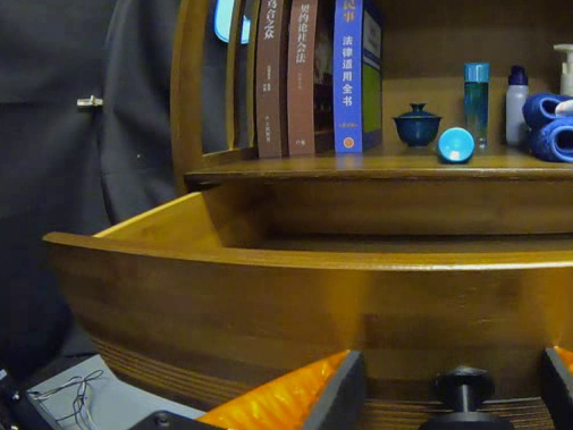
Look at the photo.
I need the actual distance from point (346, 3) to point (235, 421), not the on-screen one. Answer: Approx. 51.6cm.
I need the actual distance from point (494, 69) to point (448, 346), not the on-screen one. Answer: Approx. 57.9cm.
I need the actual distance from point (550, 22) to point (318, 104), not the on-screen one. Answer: Approx. 44.1cm.
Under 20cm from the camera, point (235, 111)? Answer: Nope.
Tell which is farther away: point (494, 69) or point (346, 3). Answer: Point (494, 69).
